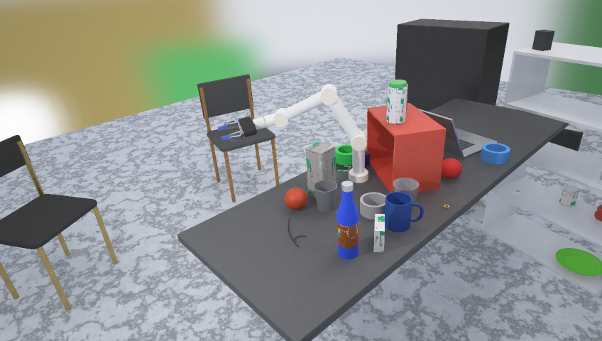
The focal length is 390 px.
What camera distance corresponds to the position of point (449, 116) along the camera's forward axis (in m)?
2.039

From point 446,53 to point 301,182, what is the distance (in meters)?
1.385

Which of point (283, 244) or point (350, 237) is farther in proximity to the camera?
point (283, 244)

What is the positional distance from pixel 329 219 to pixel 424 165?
38.7cm

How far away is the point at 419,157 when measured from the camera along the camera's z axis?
1.332 metres

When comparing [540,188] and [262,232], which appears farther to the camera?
[540,188]

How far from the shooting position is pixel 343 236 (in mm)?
1070

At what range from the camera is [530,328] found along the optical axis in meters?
1.828

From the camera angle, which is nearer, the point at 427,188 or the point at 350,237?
the point at 350,237

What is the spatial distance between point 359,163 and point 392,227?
1.094 feet

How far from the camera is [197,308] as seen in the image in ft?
6.813

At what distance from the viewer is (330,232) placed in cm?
122.0

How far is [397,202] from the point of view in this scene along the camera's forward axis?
1.237 meters

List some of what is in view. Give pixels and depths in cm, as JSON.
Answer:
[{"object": "box", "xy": [320, 164], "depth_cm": 132.0}, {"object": "cup", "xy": [325, 197], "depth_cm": 128.5}]

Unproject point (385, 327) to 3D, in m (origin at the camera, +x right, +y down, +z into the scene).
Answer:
(0.412, 0.763, 1.887)

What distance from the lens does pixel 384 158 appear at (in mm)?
1631

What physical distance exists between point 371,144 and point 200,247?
804 millimetres

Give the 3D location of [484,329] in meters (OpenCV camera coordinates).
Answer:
(0.868, 0.754, 1.838)
